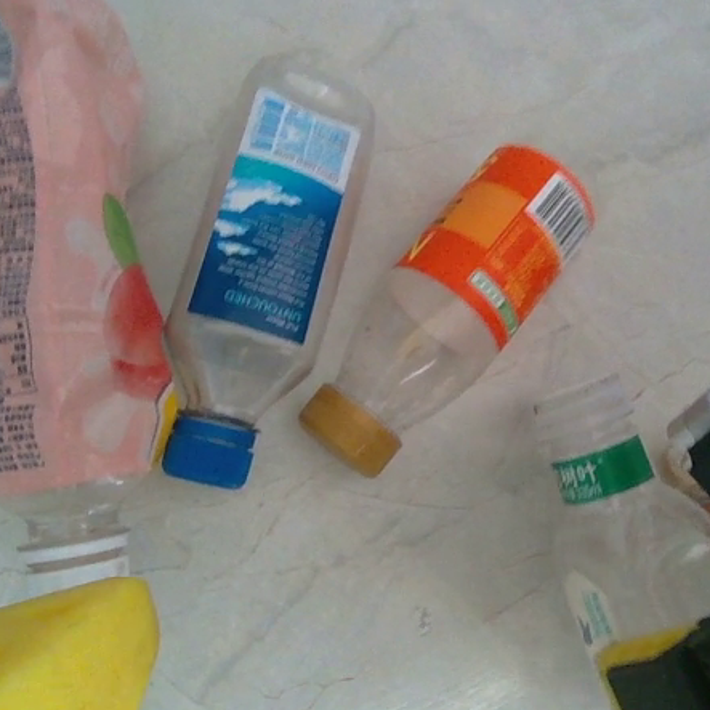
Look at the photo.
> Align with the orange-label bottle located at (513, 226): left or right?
Right
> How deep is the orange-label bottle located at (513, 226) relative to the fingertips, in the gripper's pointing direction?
185 millimeters
